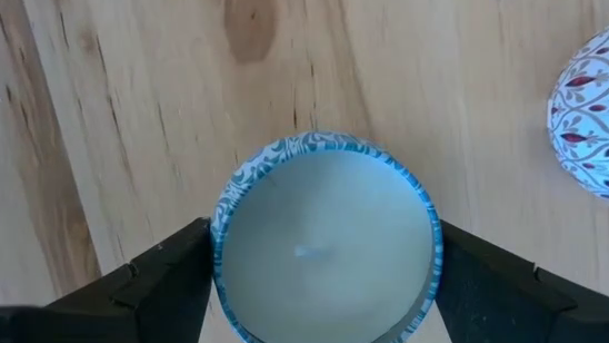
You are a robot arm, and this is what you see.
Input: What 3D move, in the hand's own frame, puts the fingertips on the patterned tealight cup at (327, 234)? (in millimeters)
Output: right 1 mm, up 8 mm and back 9 mm
